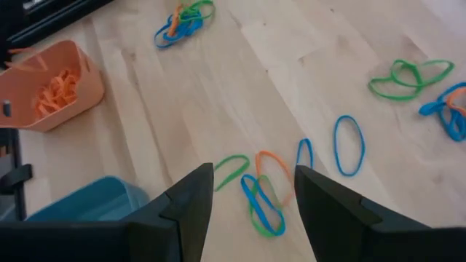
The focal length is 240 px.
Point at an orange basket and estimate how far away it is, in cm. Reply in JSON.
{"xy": [22, 82], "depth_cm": 38.6}
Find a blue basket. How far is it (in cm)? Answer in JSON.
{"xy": [109, 199], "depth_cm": 32.0}
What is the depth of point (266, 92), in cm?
33.4
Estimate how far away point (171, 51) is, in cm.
39.2
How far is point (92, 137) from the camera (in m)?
0.372
